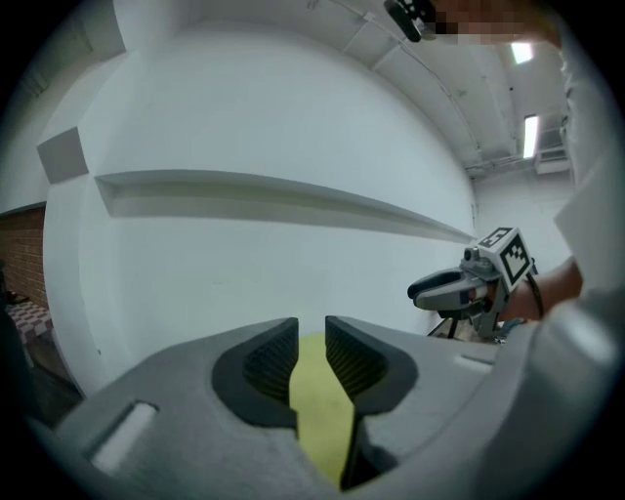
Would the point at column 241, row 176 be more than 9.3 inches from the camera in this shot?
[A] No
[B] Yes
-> B
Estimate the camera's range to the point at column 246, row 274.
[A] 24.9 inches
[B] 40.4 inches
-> A
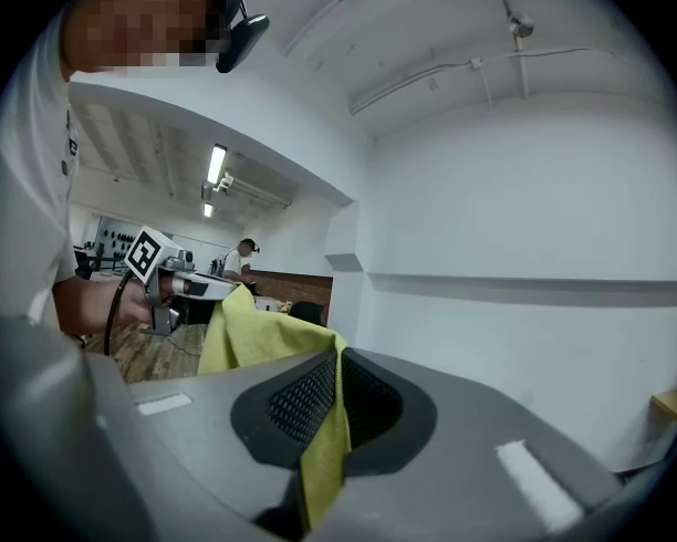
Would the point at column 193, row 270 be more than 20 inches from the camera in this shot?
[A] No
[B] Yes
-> A
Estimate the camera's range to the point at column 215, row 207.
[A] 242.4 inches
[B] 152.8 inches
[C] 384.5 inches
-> B
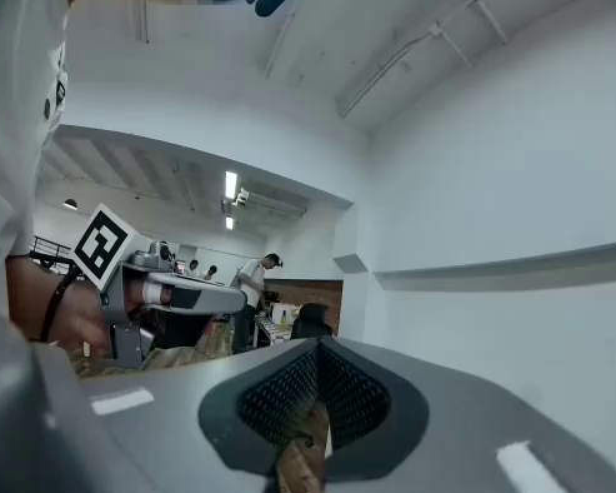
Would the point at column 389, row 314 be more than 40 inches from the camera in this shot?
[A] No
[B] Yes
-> B
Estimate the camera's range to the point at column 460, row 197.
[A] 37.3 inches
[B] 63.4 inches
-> A
